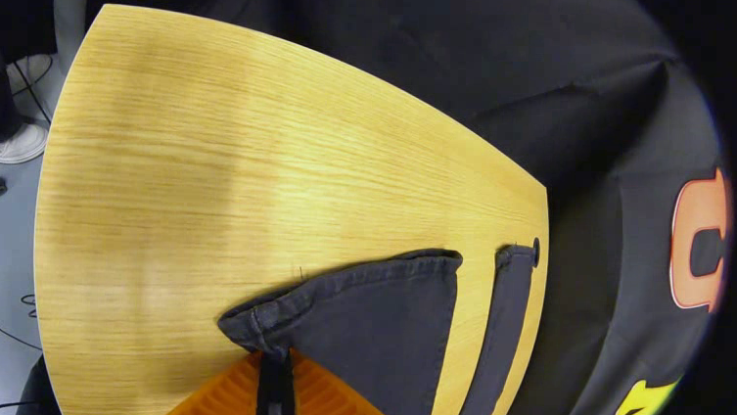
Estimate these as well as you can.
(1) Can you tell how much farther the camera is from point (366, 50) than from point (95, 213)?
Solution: Roughly 62.0cm farther from the camera.
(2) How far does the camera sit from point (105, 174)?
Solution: 8.5cm.
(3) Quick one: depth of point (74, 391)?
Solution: Its depth is about 6.0cm.
